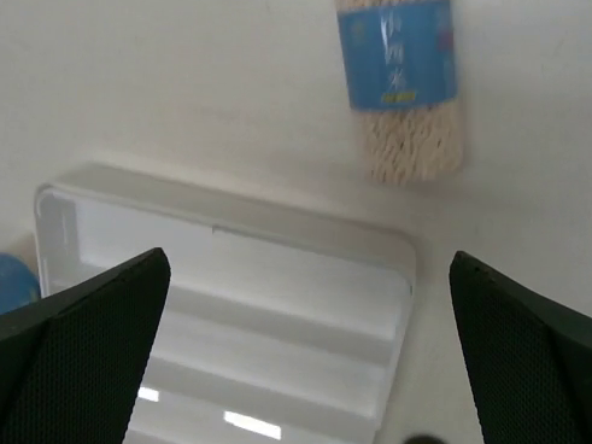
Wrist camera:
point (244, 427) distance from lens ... 0.432 m
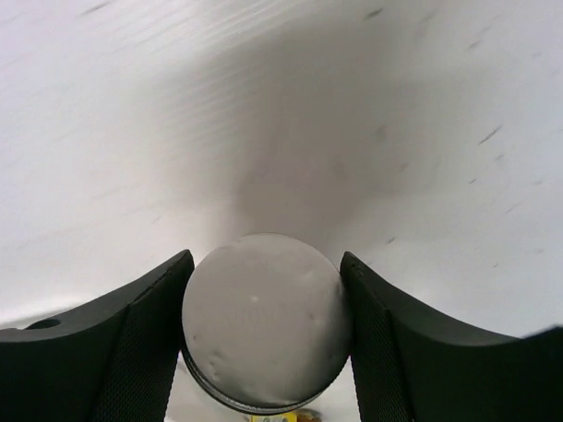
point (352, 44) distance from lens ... 0.130 m
